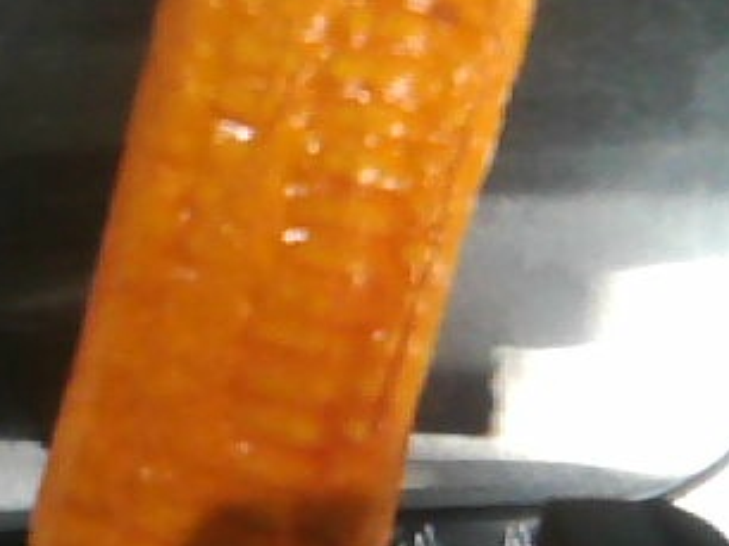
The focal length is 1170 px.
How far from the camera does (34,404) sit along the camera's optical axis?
151 millimetres

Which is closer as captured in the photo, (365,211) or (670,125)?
(365,211)

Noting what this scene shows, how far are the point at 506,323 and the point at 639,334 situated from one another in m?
0.017

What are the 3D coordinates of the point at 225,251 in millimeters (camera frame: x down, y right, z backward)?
(-2, -13, -109)

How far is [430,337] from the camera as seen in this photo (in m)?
0.116

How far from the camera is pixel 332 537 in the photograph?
0.114 m

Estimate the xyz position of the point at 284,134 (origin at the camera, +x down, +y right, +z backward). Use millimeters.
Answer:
(-13, -7, -107)

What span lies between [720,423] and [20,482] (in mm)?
92

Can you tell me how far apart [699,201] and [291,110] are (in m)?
0.066

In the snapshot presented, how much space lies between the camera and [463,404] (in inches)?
6.14

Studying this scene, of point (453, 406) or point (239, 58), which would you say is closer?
point (239, 58)

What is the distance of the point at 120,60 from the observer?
0.142 m

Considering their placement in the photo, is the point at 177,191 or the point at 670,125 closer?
the point at 177,191

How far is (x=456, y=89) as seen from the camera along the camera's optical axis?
0.109 meters

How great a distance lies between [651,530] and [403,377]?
27 mm

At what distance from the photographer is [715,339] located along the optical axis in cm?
15.7

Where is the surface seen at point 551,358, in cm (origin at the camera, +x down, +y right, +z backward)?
(1.1, 2.4, -15.5)

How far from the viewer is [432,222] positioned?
112 mm

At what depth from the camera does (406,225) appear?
11.0 cm

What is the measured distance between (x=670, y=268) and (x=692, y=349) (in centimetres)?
1.1

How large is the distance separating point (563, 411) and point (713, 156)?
0.120 ft
